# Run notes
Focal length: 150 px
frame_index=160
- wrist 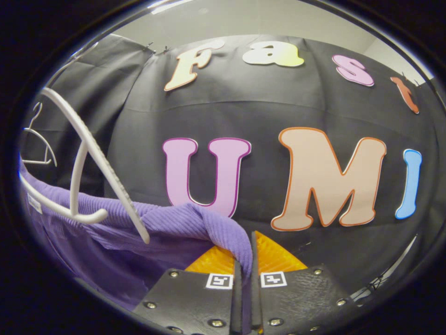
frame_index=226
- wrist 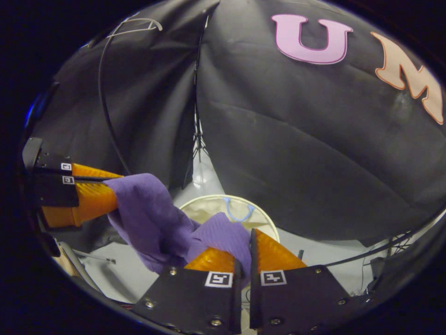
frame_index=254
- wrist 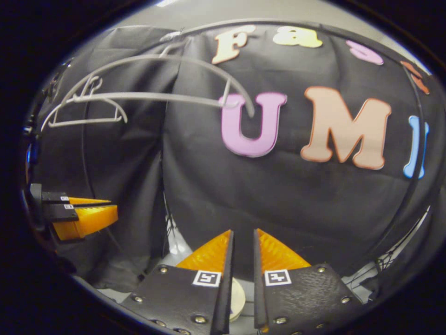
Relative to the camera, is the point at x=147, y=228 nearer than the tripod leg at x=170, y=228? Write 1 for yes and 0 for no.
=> 1
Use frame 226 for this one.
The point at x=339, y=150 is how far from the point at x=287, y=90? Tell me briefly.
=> roughly 12.0 inches
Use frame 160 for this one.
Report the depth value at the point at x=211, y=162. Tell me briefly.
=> The camera is 16.1 inches from the point at x=211, y=162.
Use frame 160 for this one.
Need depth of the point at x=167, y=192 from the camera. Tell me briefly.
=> Roughly 18.4 inches.
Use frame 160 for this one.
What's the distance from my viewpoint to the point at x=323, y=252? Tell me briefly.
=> 11.2 inches from the camera.
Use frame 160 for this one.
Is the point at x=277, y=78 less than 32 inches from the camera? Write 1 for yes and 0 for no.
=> 1
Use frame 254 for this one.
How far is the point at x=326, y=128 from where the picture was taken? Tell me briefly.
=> 15.5 inches or so.
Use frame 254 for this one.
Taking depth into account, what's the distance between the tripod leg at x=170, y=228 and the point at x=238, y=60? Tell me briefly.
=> It's about 48.8 inches.
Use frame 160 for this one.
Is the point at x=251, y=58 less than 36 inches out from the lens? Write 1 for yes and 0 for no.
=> 1
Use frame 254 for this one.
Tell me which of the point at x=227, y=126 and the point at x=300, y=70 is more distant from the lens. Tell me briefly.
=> The point at x=227, y=126 is the more distant one.
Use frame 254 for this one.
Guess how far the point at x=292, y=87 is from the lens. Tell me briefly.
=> I'd estimate 17.1 inches.
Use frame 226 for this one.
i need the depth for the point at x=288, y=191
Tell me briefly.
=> I'd say 25.3 inches.
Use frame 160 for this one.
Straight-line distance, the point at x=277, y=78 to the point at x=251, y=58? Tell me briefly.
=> Roughly 6.5 inches in a straight line.
